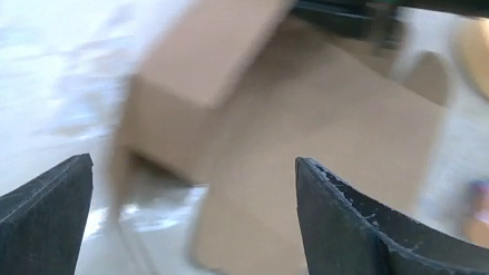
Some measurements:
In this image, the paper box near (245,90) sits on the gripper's right.
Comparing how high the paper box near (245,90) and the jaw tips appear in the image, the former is higher.
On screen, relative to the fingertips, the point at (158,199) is lower.
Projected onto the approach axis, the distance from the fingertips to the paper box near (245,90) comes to 146mm.
